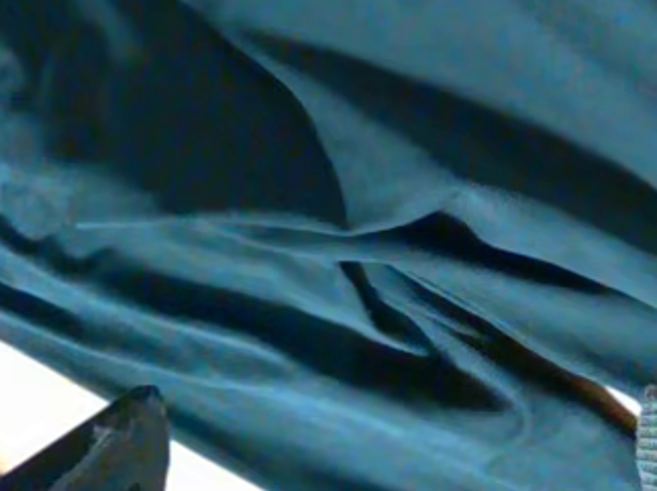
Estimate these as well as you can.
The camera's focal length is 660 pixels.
how much further does the gripper need to advance to be level with the dark cloth near (x=243, y=104)
Report lengths in inches. Round it. Just the number.
Answer: 6
Estimate how far the dark cloth near (x=243, y=104) sits to the left or right of the gripper tips. Report lengths in inches. Round it.
Answer: left 2
